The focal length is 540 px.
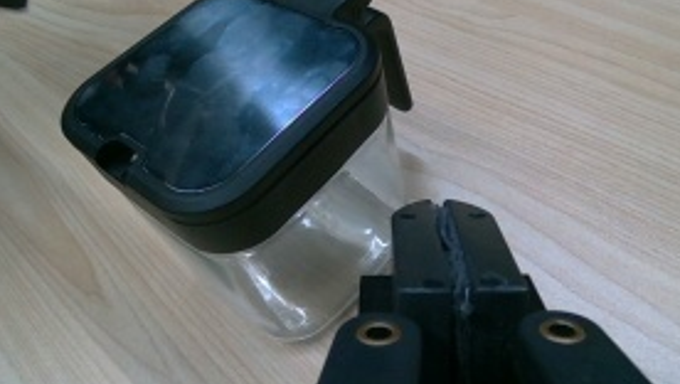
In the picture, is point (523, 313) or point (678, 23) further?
point (678, 23)

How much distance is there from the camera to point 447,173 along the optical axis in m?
0.23

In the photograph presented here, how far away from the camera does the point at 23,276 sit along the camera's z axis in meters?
0.24

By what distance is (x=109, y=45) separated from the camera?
341mm

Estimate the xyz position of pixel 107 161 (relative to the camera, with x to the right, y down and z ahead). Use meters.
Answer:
(-0.059, -0.008, 0.143)

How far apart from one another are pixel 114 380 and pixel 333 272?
0.09 meters

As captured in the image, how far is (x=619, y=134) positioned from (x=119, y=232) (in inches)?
8.71

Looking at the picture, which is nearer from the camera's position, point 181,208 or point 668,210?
point 181,208

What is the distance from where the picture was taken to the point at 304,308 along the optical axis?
19.8 cm

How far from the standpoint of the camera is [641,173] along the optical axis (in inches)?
8.01

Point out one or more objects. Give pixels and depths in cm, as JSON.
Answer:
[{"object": "jar", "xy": [227, 121], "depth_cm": 13.9}]

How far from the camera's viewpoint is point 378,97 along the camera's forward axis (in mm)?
144

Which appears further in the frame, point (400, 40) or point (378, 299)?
point (400, 40)

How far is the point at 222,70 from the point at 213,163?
3.3 centimetres

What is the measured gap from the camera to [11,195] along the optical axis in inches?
10.86

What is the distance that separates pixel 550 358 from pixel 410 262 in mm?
30

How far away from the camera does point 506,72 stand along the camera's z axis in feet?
0.83

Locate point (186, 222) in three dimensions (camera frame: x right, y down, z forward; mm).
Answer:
(-35, 7, 128)
